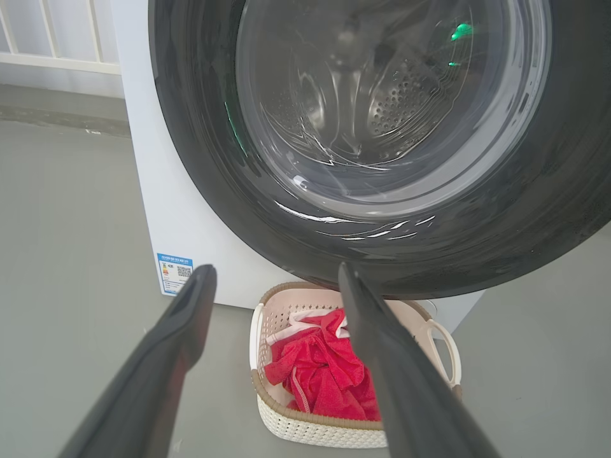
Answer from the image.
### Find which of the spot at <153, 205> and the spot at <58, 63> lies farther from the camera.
the spot at <58, 63>

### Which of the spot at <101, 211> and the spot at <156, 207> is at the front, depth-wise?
the spot at <156, 207>

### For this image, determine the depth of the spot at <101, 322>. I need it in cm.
55.2 centimeters

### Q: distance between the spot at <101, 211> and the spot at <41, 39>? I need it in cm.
73.3 centimeters

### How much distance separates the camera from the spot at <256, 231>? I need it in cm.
45.3 centimeters

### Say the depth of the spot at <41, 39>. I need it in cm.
93.6 centimeters

